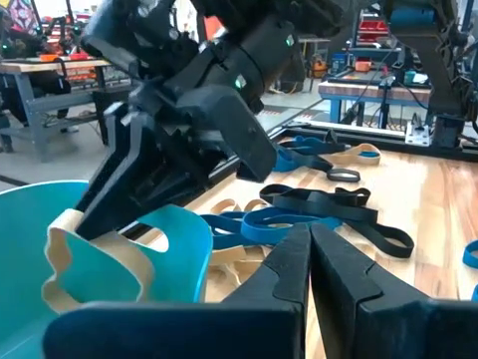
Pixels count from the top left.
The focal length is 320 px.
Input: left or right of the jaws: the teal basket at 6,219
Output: Left, judging by the image.
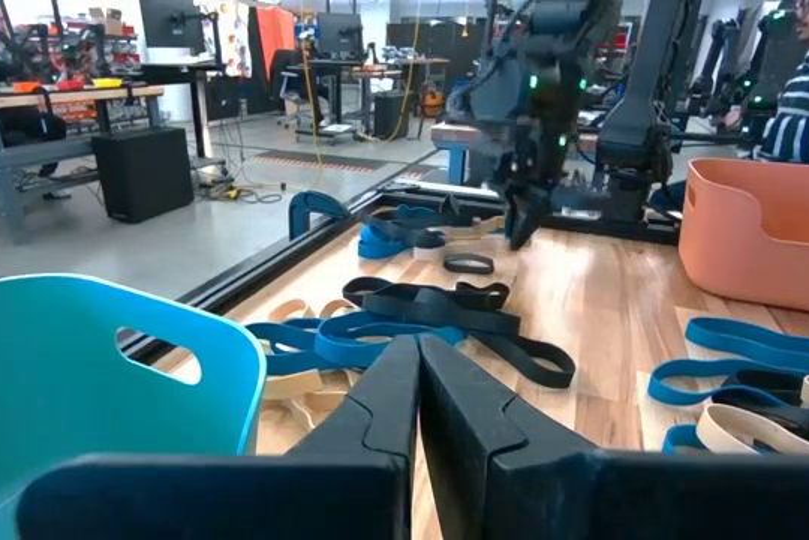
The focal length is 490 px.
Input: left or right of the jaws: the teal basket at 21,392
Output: Left, judging by the image.
